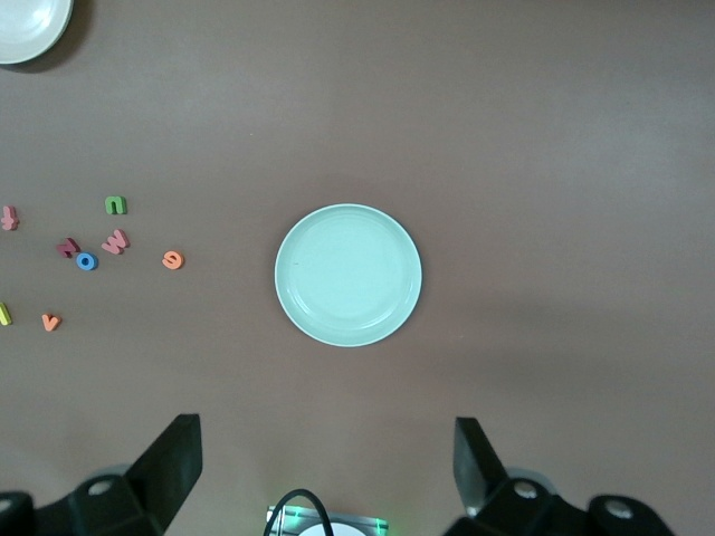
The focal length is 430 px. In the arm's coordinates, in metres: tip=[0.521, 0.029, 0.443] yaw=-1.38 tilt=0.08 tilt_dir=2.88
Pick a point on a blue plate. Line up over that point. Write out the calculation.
Blue plate: pixel (349, 268)
Spot straight below the gripper: (360, 252)
Offset right in the picture ≈ -0.017 m
Offset up in the picture ≈ -0.022 m
Picture right, in the arm's axes = (cos(yaw), sin(yaw)) = (cos(-1.38), sin(-1.38)) = (0.190, -0.982)
Picture up, in the arm's axes = (-sin(yaw), cos(yaw)) = (0.982, 0.190)
Move = offset right * picture right + offset up * picture up = -0.017 * (0.190, -0.982) + (-0.022) * (0.982, 0.190) = (-0.025, 0.013) m
New position = tip + move = (0.521, 0.029) + (-0.025, 0.013) = (0.496, 0.042) m
Length of the move = sqrt((-0.025)^2 + 0.013^2) = 0.028 m
Lined up already (within 0.02 m)? 0.028 >= 0.02, so no
